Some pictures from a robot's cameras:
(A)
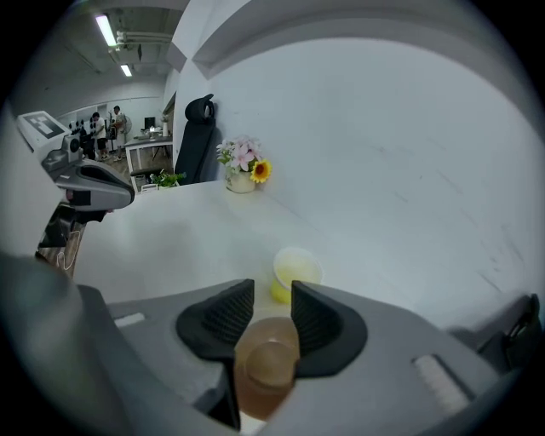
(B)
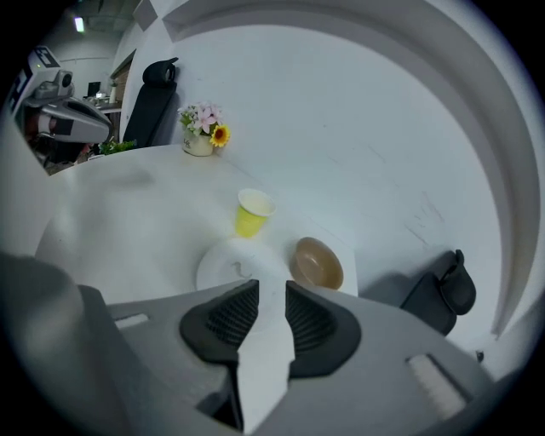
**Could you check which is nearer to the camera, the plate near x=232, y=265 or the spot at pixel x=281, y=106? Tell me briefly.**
Looks like the plate near x=232, y=265.

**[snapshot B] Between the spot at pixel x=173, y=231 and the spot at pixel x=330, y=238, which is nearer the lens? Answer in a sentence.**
The spot at pixel x=173, y=231 is nearer.

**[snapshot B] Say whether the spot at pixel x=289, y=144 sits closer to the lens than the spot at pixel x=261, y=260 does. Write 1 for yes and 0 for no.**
0

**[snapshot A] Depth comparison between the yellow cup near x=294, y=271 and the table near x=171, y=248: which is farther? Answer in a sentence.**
I'd go with the table.

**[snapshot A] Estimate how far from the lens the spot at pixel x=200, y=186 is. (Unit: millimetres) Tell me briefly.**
Depth: 440 mm.

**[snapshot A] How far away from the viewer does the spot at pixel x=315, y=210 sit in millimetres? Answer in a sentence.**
It's about 380 mm away.

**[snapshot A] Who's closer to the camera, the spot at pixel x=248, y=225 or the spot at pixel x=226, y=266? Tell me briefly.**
the spot at pixel x=226, y=266

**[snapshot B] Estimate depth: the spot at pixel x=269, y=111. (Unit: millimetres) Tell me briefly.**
About 346 mm.

